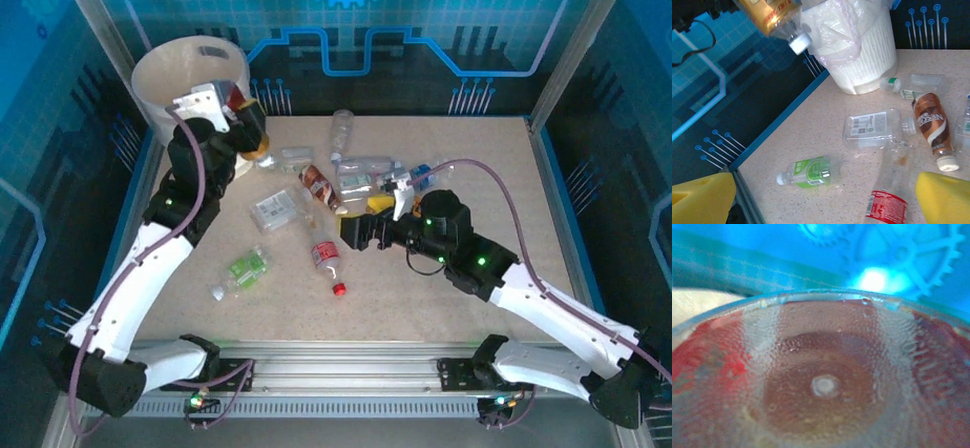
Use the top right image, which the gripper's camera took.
### What's the camera depth reading for the brown bottle at (930,124)? Tell me briefly.
That's 358 mm.

### Would moving the gripper 99 mm in its pointing direction leave it still before the green-labelled bottle at (809,172)? Answer yes or no.
Yes.

### The brown bottle at (930,124) - right of the hand or not? Answer yes or no.
Yes.

